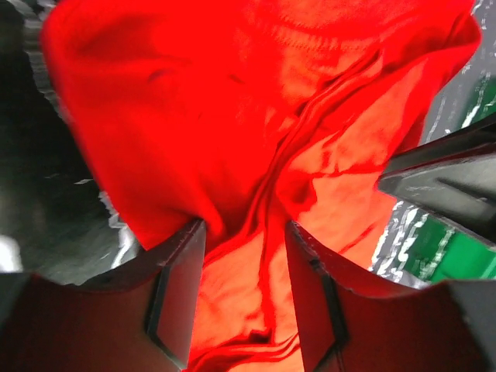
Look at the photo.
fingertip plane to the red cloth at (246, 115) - 1.2 inches
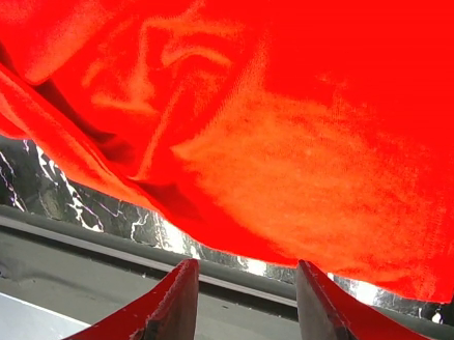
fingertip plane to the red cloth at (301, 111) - 4.2 inches
